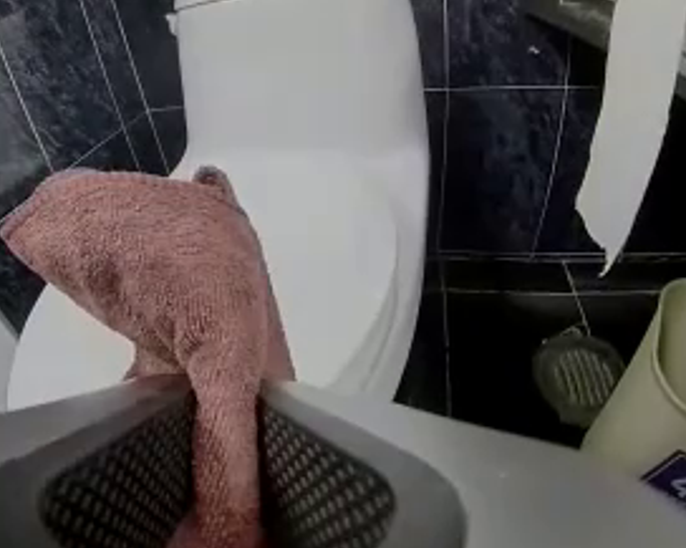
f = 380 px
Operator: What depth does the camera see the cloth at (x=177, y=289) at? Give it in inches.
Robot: 3.8
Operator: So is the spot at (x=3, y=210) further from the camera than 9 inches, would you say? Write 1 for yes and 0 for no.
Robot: 1
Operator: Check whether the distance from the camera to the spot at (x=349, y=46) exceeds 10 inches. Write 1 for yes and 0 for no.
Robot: 1
